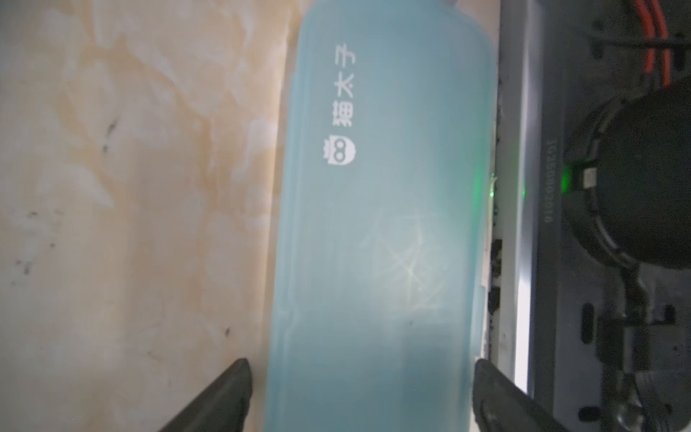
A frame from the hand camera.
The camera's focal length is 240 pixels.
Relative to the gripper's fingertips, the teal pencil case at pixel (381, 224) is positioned 11 mm right, 46 mm up and 24 mm forward.
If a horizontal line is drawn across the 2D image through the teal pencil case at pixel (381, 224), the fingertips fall below it.
